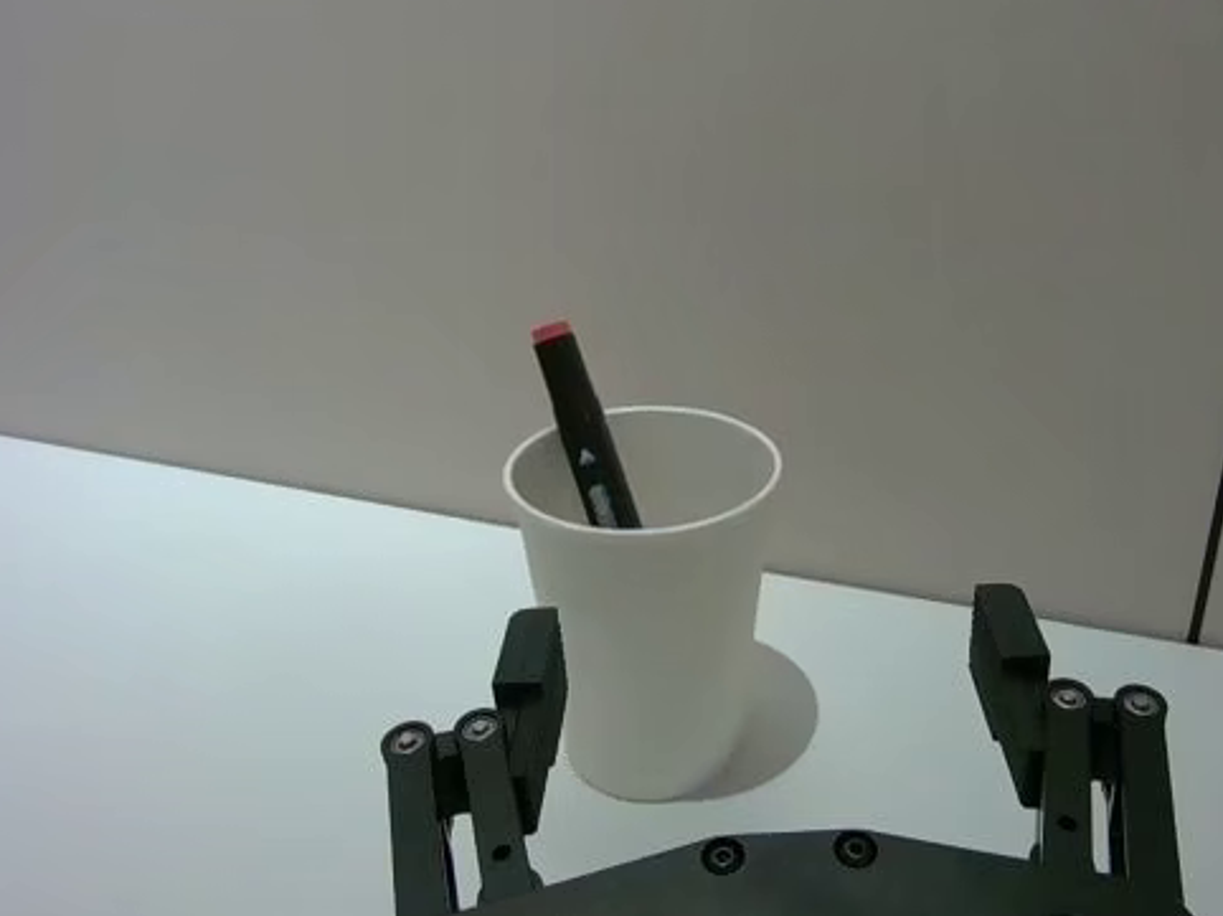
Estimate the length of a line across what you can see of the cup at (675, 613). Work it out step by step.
True span ~ 12.8 cm
Endpoints: (628, 408), (712, 774)
Apparent span = sqrt((712 - 628)**2 + (774 - 408)**2) = 376 px
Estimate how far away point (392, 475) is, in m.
0.514
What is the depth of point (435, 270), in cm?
46.1
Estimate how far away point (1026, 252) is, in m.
0.377
